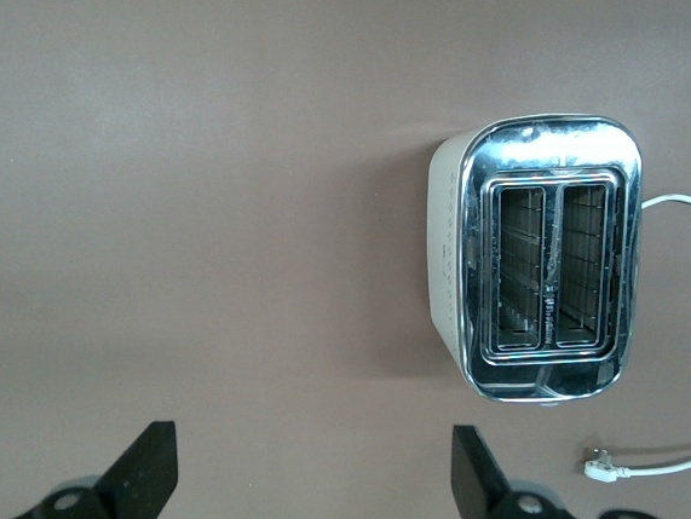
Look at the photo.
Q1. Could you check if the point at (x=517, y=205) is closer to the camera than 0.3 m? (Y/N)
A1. N

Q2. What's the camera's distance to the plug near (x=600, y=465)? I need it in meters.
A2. Seen from the camera, the plug near (x=600, y=465) lies at a depth of 0.608 m.

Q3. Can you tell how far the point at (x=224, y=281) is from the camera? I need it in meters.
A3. The point at (x=224, y=281) is at a depth of 0.577 m.

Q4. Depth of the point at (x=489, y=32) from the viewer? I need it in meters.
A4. The point at (x=489, y=32) sits 0.529 m from the camera.

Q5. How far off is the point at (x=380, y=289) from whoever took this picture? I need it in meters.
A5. The point at (x=380, y=289) sits 0.580 m from the camera.

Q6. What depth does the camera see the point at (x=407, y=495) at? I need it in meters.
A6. Along the camera's viewing axis, the point at (x=407, y=495) is 0.631 m out.

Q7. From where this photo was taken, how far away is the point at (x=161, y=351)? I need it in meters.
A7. The depth of the point at (x=161, y=351) is 0.592 m.

